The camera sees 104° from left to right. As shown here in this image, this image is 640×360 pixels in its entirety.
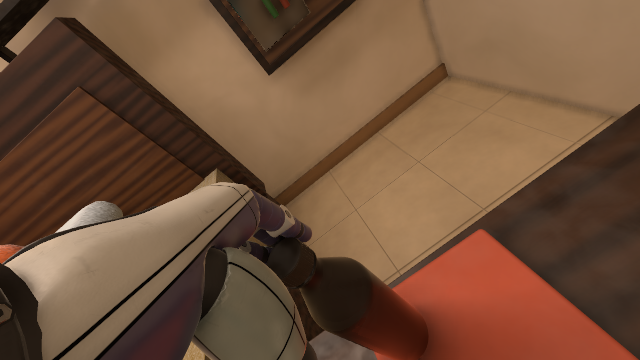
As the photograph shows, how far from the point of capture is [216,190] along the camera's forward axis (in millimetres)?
107

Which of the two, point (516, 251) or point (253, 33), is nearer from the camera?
point (516, 251)

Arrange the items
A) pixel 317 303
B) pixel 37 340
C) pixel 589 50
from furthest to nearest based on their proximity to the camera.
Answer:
pixel 589 50
pixel 317 303
pixel 37 340

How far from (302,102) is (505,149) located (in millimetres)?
988

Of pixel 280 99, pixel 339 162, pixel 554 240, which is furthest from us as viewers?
pixel 339 162

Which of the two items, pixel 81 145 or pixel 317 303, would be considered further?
pixel 81 145

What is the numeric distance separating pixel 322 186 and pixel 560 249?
1346 millimetres

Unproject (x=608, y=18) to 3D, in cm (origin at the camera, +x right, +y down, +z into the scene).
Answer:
(83.7, -46.8, 73.5)

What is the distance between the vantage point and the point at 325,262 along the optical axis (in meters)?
0.189

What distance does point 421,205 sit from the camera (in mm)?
1122

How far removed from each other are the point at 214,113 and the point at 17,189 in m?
0.825

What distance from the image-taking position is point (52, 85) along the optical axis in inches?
35.53

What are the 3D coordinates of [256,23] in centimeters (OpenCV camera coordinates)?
(-26.8, -66.1, 106.9)

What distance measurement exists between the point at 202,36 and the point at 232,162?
0.578 metres

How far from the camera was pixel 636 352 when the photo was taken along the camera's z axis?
0.218m

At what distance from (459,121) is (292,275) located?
1401 mm

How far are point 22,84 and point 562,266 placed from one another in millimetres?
1491

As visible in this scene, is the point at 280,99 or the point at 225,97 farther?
the point at 280,99

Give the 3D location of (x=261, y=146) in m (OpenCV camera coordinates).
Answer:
(-0.339, -0.194, 1.466)

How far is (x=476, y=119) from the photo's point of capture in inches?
48.95

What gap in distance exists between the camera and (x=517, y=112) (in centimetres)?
113.7

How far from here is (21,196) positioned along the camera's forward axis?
103.7 cm

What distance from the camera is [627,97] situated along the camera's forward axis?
82.9cm
